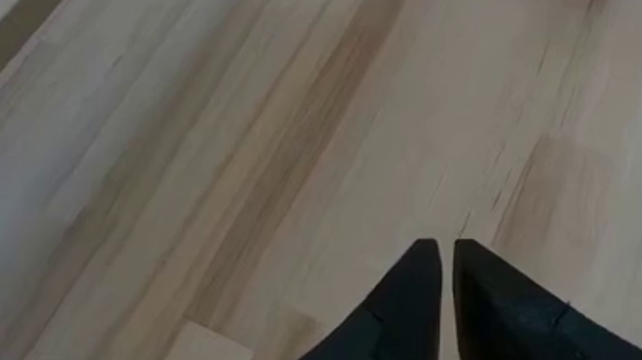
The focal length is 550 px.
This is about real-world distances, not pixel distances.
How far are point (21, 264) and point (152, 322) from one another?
0.09 metres

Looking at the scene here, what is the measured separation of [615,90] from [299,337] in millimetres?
217

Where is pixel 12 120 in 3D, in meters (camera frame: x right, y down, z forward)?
(-0.197, -0.039, 0.385)

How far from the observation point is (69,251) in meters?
0.33

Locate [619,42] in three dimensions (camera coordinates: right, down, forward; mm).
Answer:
(175, -81, 298)

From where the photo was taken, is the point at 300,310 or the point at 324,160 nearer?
the point at 300,310

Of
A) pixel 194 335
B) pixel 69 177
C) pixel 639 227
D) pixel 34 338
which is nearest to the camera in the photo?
pixel 639 227

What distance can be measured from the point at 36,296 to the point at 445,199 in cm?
22.8

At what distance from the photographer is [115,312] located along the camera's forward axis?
30.4cm

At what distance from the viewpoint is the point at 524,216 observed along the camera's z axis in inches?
10.56

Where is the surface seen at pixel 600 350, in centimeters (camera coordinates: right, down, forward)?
(3.2, 2.0, 5.9)

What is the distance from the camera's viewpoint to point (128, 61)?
384 millimetres

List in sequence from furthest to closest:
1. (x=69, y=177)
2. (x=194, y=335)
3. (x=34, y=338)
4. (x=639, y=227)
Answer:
(x=69, y=177)
(x=34, y=338)
(x=194, y=335)
(x=639, y=227)

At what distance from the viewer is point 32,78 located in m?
0.40

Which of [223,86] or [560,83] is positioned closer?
[560,83]

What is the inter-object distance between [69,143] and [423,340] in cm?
34.5

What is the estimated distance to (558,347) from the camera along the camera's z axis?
0.199 feet

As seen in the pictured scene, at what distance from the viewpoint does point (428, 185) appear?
11.39 inches

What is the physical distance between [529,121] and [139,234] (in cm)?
22.7

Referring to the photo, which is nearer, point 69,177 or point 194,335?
point 194,335

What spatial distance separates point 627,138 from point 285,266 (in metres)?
0.19

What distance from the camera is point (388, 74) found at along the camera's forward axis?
32.8 cm

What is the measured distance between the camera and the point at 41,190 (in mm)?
352
